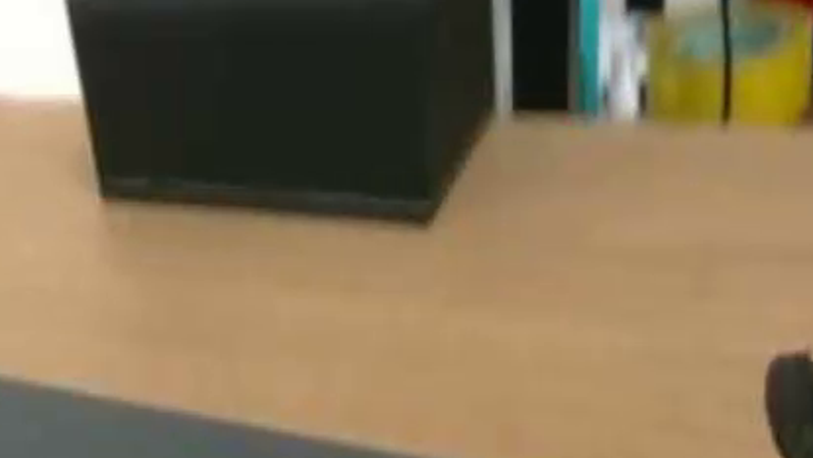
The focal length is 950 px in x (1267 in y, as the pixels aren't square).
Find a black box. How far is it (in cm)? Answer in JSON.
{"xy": [293, 59], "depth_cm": 47.0}
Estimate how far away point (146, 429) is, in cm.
39.1
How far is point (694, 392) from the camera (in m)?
0.36
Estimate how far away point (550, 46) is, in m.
0.69
